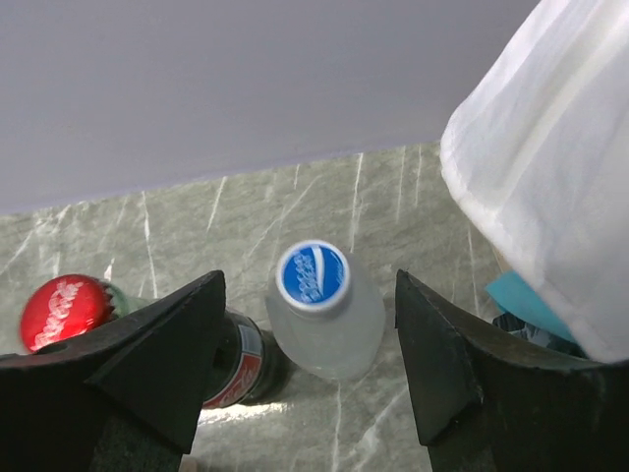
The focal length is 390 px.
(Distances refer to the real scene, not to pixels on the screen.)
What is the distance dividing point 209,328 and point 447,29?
283mm

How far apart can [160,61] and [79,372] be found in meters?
0.28

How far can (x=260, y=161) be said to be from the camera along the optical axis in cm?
41.5

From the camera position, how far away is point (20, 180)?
38.9 cm

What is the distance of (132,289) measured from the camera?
0.38 m

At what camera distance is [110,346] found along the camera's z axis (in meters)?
0.08

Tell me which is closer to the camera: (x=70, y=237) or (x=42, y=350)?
(x=42, y=350)

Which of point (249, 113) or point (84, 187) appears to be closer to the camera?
point (249, 113)

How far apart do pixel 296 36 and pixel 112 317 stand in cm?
24.3

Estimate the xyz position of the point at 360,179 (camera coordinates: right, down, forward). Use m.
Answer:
(0.040, -0.056, 0.403)

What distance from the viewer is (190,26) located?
0.872ft

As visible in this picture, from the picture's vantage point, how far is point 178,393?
0.339 ft

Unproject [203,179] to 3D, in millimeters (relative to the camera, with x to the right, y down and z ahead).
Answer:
(-129, -59, 421)

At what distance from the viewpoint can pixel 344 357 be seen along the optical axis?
0.629ft

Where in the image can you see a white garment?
[551, 178]

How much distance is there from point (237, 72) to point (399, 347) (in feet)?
0.87

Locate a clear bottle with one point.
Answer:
[326, 314]

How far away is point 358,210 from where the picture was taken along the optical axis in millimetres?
389

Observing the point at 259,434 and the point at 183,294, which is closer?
the point at 183,294
